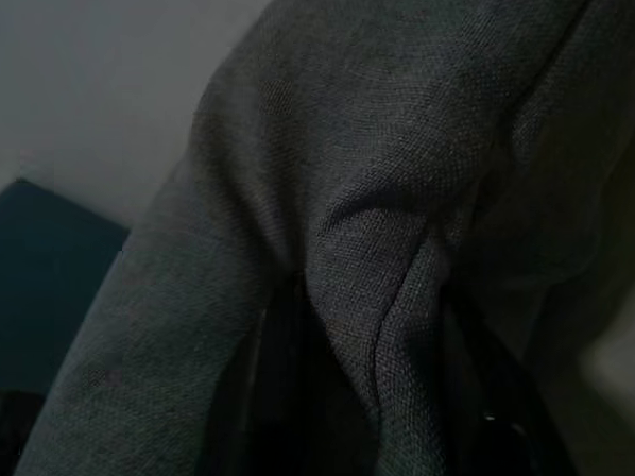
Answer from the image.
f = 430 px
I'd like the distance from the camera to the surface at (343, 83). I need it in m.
Its depth is about 0.099 meters.

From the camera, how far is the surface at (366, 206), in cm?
Approximately 8.5 centimeters.

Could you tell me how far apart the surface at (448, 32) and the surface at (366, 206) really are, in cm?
The distance is about 3.9 centimeters.

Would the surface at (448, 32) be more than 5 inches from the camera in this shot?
No.

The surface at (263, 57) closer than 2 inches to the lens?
No.

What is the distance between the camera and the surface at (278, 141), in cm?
That's 10.5 centimeters.

